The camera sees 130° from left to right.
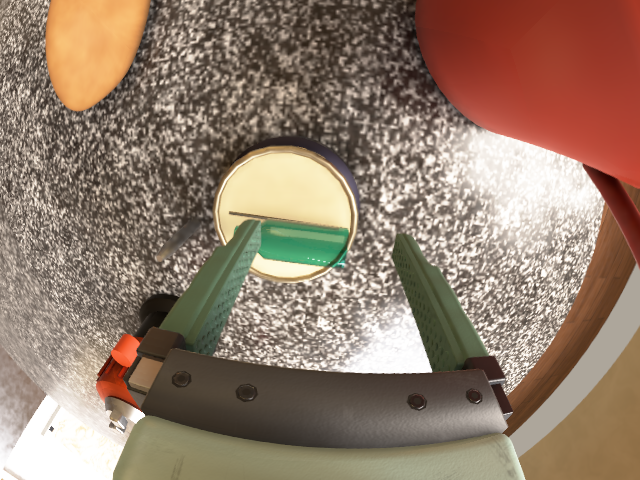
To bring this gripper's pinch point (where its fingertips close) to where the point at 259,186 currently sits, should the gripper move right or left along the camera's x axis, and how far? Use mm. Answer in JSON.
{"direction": "left", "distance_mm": 51}

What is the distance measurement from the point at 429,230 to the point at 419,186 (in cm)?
4.8

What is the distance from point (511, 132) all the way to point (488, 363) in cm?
16.9

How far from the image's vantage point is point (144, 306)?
12.28 inches

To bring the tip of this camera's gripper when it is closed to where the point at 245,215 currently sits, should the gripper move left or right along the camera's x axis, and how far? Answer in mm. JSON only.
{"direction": "left", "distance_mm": 65}

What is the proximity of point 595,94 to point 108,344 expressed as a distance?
626 millimetres

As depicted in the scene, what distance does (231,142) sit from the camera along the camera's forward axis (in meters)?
0.238

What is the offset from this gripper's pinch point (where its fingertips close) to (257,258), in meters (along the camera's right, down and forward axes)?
(-0.059, 0.017, 0.071)

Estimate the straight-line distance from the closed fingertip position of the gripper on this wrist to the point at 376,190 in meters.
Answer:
0.108

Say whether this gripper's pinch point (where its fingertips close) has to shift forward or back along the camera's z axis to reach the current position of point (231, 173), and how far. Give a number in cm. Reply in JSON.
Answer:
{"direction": "forward", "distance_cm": 3.6}

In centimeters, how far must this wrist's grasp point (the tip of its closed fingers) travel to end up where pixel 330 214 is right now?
5.5

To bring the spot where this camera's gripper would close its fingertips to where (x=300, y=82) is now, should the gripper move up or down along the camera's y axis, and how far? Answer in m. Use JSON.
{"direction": "up", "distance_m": 0.133}

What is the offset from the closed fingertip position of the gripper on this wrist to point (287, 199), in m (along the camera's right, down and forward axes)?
(-0.030, -0.031, 0.047)

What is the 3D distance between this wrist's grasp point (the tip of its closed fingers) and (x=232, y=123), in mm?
147

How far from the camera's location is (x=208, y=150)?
0.791 ft

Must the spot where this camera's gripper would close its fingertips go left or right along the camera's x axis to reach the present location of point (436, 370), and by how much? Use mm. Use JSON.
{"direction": "right", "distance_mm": 37}

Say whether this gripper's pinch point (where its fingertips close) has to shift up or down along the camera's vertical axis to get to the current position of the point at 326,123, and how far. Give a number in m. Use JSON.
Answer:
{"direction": "up", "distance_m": 0.100}

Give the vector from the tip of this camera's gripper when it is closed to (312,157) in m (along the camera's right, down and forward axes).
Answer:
(-0.010, -0.059, 0.030)

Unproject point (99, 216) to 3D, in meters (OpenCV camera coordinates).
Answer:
(-0.272, -0.029, 0.273)

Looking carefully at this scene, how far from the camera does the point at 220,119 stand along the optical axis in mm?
229
